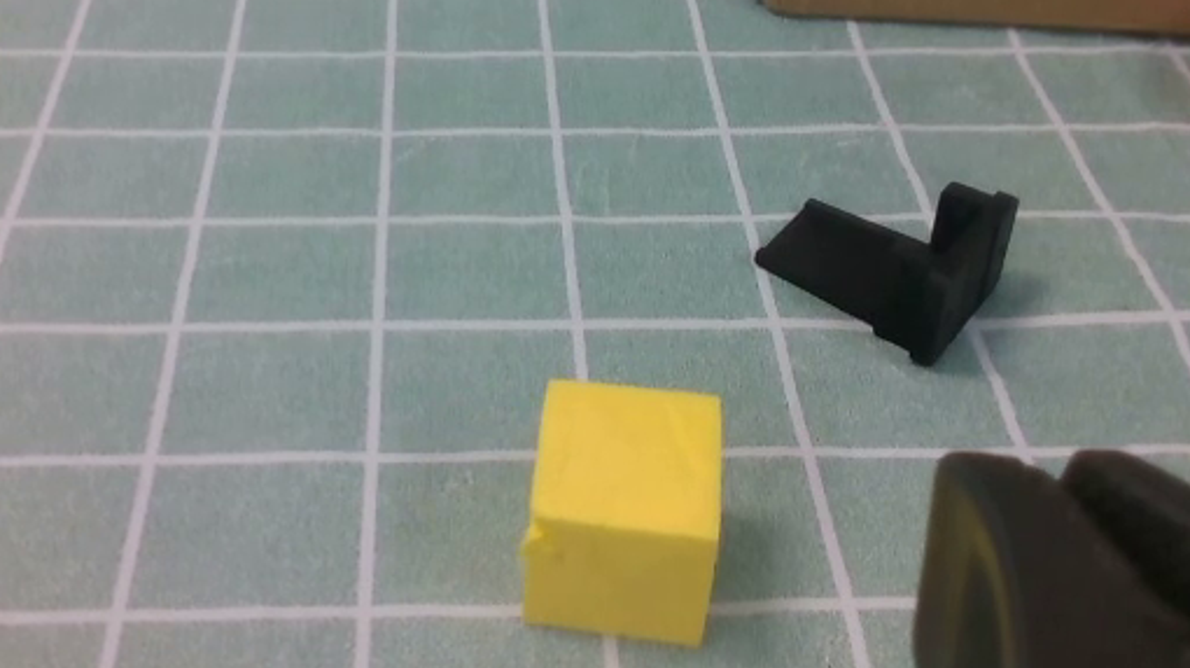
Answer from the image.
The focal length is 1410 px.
Operator: I'd like to know the width of the yellow block at 626,510. [inches]
Robot: about 1.4 in
